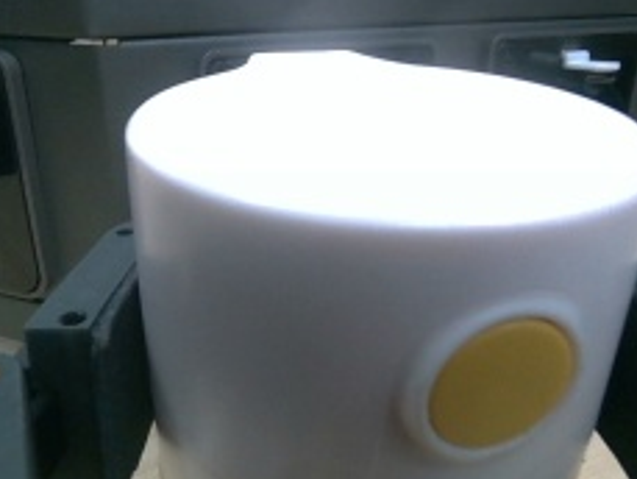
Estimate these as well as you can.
(1) Guess how far pixel column 527, row 115 is from the lens. [inches]
Solution: 2.9
(2) When you look at this photo, can you tell me which of the two, pixel column 452, row 45 or pixel column 90, row 157, is positioned farther away from the camera that took it?
Solution: pixel column 452, row 45
(3) Next, the distance between pixel column 527, row 115 and pixel column 107, row 20. [inches]
Solution: 5.0
(4) Would you say pixel column 276, row 15 is behind pixel column 438, row 137, depth-wise, from the camera's view? (yes/no)
Solution: yes
(5) Does pixel column 107, row 20 or pixel column 95, row 382 sit farther from the camera?
Solution: pixel column 107, row 20
